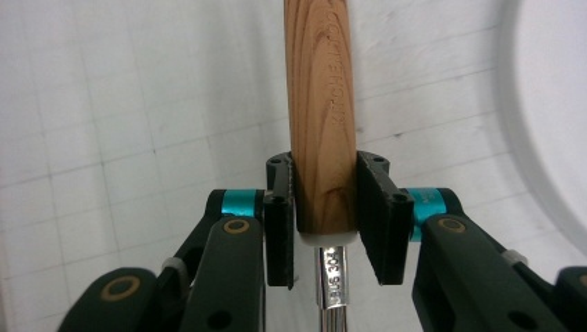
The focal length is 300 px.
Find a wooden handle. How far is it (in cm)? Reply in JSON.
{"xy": [316, 17], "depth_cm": 8.7}
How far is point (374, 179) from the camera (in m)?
0.08
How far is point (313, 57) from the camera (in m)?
0.09
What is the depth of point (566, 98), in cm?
12.8
